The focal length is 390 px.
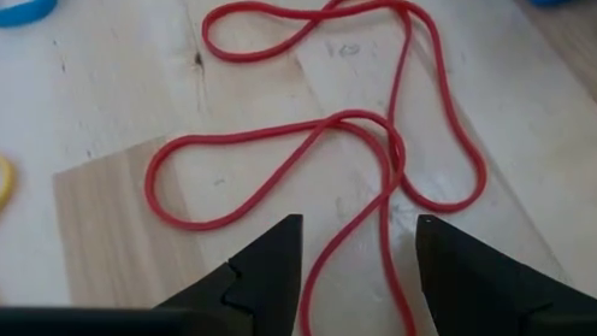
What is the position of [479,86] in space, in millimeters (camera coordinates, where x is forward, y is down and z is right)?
(132, -29, 63)

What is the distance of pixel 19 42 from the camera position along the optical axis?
15.1 cm

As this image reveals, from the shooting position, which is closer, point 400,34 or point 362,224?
point 362,224

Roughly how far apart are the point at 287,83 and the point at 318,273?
0.214 ft

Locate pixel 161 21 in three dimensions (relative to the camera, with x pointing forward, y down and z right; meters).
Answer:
(0.151, -0.056, -0.052)

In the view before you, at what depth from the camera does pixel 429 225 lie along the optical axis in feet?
0.31

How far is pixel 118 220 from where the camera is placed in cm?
12.3

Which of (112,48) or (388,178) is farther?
(112,48)

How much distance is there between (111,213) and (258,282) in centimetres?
7.6

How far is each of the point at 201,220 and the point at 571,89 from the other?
13.1 cm

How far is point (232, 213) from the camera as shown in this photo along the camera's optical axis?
12.0 cm

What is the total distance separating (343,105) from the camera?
0.13 metres

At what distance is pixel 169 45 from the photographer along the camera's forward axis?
0.15m

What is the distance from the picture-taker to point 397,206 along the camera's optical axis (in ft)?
0.39

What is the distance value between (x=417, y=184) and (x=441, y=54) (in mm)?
49

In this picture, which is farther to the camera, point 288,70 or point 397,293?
point 288,70

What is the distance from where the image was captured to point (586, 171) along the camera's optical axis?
0.12 m
